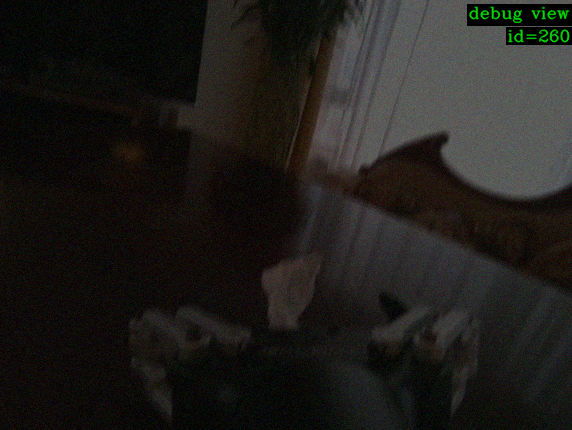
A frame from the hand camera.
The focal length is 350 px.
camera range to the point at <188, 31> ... 2.13 meters
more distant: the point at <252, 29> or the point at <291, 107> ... The point at <252, 29>
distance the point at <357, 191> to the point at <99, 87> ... 1.73 meters
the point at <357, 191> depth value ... 1.60 meters
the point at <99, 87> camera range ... 2.16 meters
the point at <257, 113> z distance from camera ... 2.06 meters
